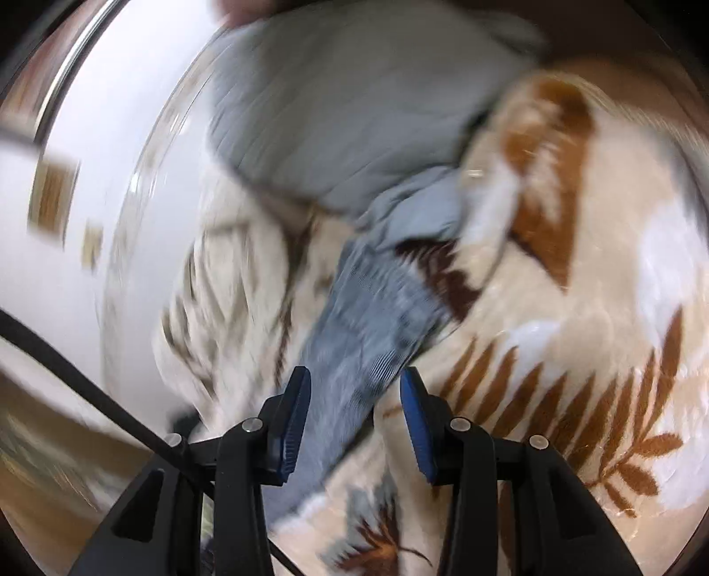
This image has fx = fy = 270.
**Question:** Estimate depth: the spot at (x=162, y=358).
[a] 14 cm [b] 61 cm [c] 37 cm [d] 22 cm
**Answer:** b

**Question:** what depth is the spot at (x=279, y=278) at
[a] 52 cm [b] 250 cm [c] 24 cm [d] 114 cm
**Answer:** a

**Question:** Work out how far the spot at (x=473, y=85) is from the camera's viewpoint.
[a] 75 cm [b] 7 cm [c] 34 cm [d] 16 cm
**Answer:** d

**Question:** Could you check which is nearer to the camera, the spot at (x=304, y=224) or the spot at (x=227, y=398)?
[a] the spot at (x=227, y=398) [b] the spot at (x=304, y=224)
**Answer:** b

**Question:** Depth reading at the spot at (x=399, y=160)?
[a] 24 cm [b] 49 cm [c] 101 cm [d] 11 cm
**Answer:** a

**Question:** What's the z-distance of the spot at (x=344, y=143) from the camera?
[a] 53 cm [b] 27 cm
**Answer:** b

